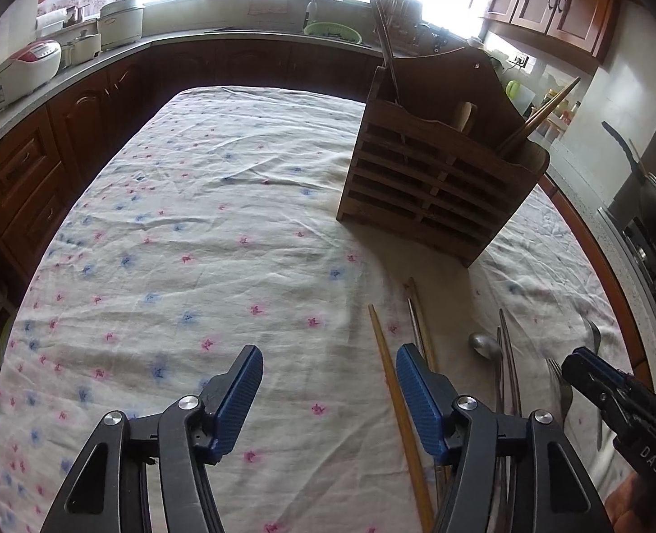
Between point (472, 193) and point (186, 390), the one that lies farther from the camera is point (472, 193).
The extra depth of point (516, 85) over point (148, 208) is 65.3 cm.
The estimated depth of point (459, 424) from the camera is 6.6 cm.
The range from the camera to point (177, 116) is 33.5 cm.
